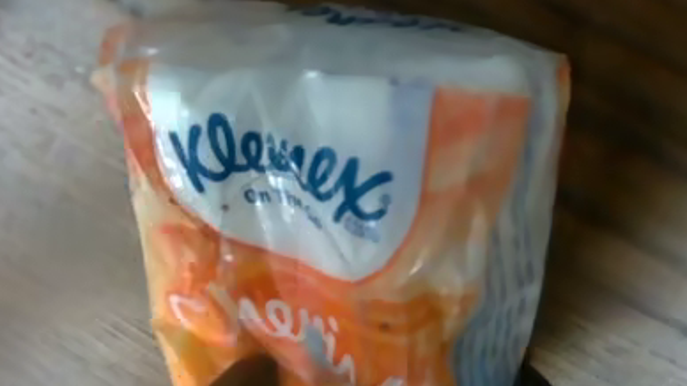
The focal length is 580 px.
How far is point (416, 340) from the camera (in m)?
0.070
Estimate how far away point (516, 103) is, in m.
0.061
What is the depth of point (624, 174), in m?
0.077
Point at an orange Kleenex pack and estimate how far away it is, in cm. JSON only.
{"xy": [346, 130], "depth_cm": 6.2}
